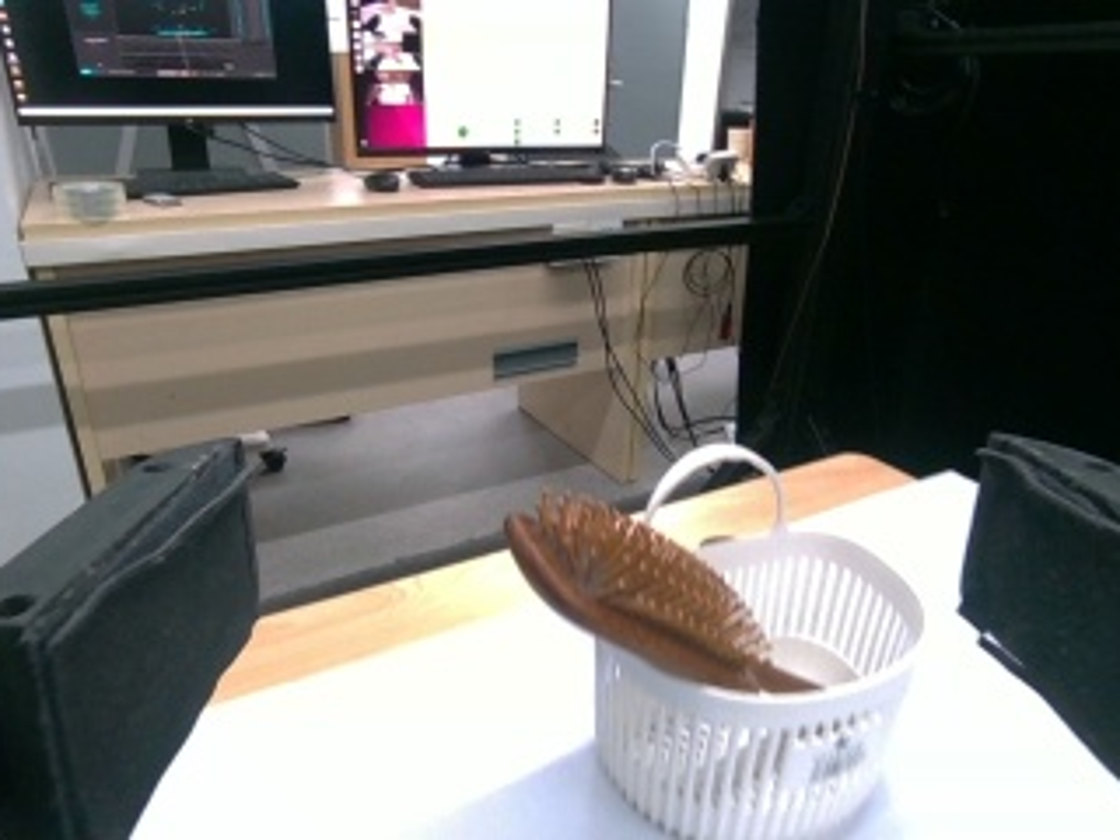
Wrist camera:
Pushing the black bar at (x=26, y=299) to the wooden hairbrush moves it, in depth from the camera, closer
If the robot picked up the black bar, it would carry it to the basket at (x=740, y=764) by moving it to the right in the frame.
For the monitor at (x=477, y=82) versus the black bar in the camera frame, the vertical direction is up.
